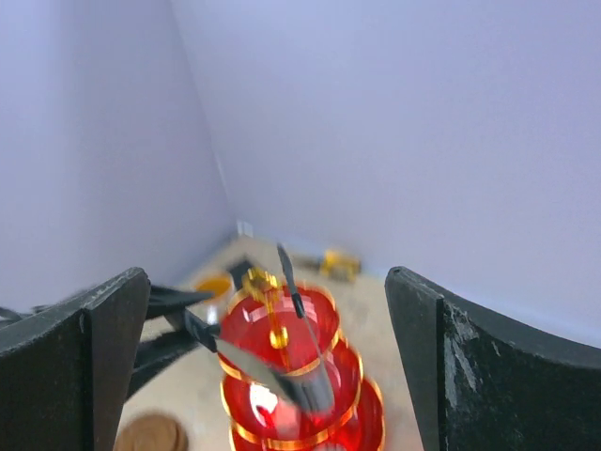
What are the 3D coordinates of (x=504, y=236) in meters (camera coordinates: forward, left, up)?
(0.706, -0.340, -0.018)

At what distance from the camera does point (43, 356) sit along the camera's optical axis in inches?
3.02

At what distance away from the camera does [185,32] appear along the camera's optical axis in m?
0.898

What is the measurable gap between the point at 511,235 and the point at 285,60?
1.675 feet

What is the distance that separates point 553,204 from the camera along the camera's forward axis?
24.93 inches

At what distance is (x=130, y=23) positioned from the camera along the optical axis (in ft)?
2.648

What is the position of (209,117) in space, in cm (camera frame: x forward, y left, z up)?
(99.9, 22.6, 26.6)

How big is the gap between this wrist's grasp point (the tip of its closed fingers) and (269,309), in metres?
0.390

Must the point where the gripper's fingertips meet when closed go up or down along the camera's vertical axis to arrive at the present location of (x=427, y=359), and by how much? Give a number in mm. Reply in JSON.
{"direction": "down", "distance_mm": 19}

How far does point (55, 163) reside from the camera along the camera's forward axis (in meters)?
0.737

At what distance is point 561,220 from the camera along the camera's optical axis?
0.639m

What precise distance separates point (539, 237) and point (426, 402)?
2.149ft

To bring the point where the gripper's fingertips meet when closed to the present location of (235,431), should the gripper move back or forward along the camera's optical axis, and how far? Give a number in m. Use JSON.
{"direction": "forward", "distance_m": 0.395}

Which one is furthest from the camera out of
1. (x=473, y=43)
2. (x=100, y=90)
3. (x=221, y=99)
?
(x=221, y=99)

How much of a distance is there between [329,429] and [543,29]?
1.837 feet

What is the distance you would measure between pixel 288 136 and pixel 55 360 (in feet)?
2.713

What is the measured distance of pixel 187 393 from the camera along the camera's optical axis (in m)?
0.729

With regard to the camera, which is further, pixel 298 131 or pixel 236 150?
pixel 236 150

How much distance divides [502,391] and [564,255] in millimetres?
693

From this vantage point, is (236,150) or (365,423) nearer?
(365,423)

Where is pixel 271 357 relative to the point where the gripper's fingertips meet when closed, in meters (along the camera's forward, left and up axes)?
(0.343, 0.023, -0.143)

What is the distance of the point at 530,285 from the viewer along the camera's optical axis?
2.373 feet

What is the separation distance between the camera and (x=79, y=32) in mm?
731

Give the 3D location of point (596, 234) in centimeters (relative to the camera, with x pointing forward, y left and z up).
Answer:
(61.9, -42.9, -1.3)

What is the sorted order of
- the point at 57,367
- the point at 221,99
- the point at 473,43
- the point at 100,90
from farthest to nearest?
the point at 221,99, the point at 100,90, the point at 473,43, the point at 57,367

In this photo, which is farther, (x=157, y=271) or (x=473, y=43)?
(x=157, y=271)

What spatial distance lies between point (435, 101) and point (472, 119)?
0.064 metres
